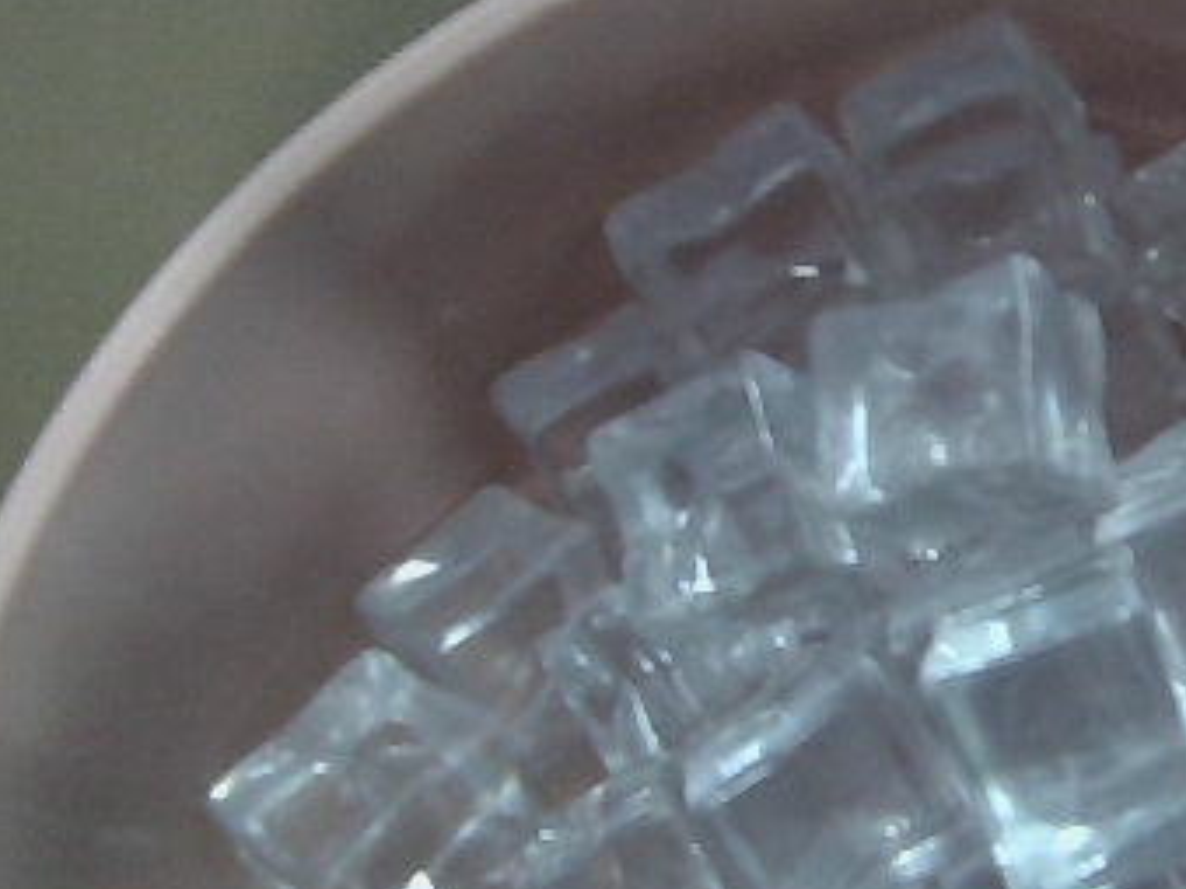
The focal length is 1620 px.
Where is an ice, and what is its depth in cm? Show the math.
Position in the image: (1051, 694)
Edge pixels: (1013, 592), (1134, 878)
Size in the image = sqrt((1134 - 1013)^2 + (878 - 592)^2) = 311 px
True size: about 2.9 cm
Depth = focal length * true size / size in the image = 1620 * 2.9 / 311 = 15.1 cm
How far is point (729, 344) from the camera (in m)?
0.163
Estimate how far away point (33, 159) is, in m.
0.223
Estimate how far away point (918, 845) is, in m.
0.163
